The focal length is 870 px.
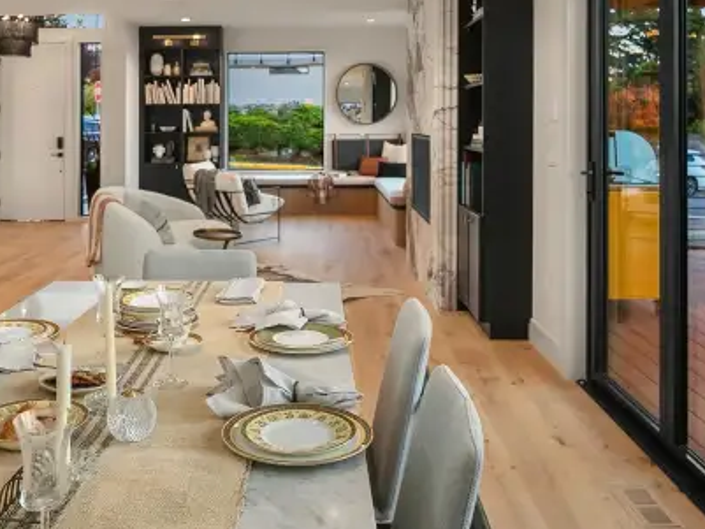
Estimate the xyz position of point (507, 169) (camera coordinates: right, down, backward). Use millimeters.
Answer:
(936, -580, -5380)

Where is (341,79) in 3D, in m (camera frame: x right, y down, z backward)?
(-0.16, -2.63, -12.36)

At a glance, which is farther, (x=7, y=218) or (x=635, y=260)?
(x=7, y=218)

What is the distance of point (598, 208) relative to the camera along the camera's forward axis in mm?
4293

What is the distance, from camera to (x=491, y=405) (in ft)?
13.4

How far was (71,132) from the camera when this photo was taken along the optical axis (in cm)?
1152

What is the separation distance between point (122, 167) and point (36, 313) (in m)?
7.75

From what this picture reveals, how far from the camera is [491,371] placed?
4.65 m

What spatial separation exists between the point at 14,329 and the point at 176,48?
960 cm

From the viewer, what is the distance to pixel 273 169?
1263cm

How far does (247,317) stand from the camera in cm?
235

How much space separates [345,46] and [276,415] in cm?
1122

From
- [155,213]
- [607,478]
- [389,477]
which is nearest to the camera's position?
[389,477]

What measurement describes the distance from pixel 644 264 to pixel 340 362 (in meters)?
2.25

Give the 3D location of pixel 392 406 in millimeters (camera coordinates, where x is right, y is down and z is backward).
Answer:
(86, 310, -1912)

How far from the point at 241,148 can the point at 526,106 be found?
308 inches

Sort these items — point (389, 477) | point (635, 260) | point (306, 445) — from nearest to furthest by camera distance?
point (306, 445), point (389, 477), point (635, 260)

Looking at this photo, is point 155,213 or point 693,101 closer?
point 693,101

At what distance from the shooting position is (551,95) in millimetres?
4864

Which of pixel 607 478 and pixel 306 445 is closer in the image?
pixel 306 445

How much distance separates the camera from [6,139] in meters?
11.4

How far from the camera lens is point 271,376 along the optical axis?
165 centimetres

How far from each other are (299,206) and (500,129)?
7117 mm
